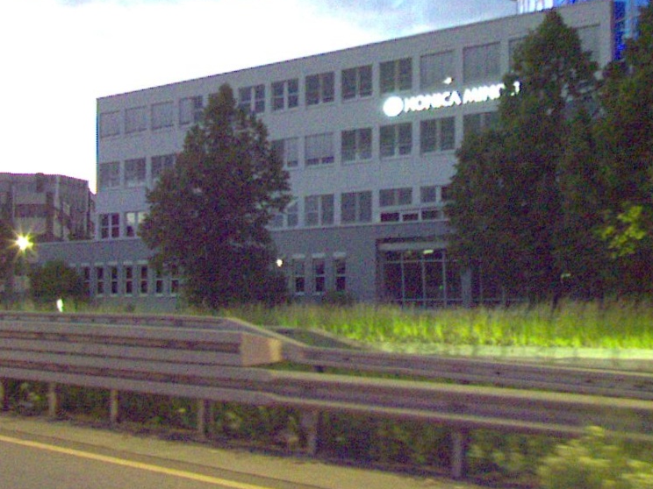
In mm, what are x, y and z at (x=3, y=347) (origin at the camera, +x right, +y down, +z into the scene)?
(-3648, 1128, 9592)

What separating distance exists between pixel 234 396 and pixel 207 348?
56cm

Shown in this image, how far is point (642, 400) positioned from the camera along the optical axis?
5.84m

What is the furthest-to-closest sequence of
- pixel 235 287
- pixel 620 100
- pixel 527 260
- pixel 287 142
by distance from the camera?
pixel 287 142
pixel 235 287
pixel 527 260
pixel 620 100

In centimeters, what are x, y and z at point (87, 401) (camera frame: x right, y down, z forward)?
(-272, 173, 974)

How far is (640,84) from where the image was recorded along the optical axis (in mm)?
29219

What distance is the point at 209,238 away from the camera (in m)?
41.3

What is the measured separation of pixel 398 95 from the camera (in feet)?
168

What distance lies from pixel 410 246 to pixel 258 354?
37335 mm

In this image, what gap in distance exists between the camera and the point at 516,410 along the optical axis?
249 inches

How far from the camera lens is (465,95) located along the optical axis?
48.9 meters

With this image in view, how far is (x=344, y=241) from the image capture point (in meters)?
46.3

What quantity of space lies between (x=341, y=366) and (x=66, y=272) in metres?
49.0

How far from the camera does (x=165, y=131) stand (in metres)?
60.8

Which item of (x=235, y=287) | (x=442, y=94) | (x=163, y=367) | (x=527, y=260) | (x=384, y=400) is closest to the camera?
(x=384, y=400)

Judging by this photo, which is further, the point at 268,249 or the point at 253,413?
the point at 268,249

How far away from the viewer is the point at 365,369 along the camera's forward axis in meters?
7.05

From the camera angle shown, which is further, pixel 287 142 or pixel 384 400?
pixel 287 142

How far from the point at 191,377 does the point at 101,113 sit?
5916 centimetres

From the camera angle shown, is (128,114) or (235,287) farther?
(128,114)

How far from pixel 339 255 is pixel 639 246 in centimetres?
2074

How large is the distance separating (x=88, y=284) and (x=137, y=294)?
4.41 m

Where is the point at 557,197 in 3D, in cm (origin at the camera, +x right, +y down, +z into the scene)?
(839, -165, 3278)
